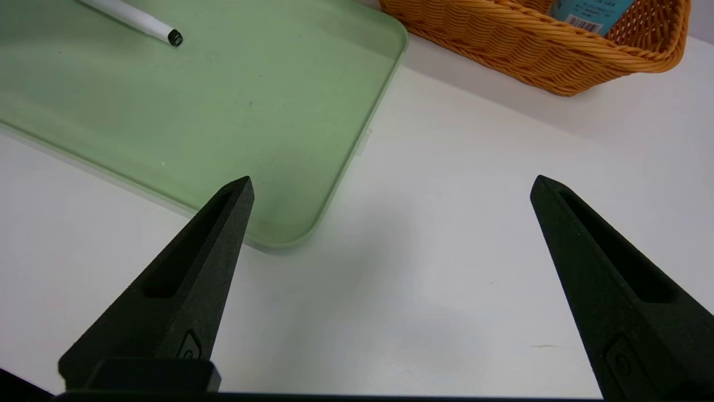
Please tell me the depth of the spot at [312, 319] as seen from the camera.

26.7 centimetres

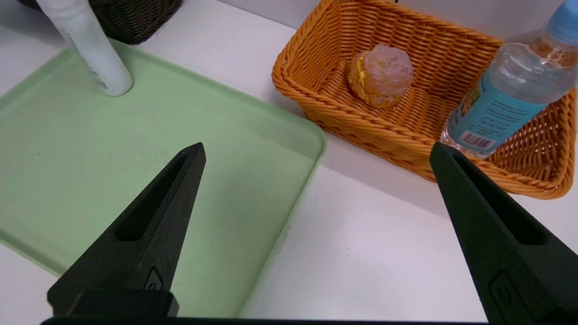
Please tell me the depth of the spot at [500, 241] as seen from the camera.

7.5 centimetres

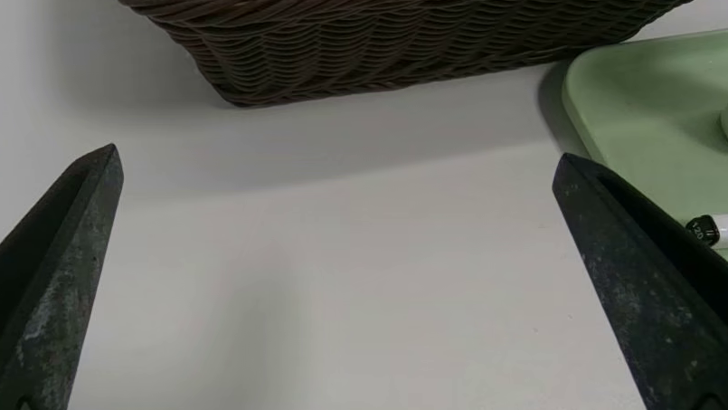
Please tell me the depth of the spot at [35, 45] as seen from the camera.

30.2 centimetres

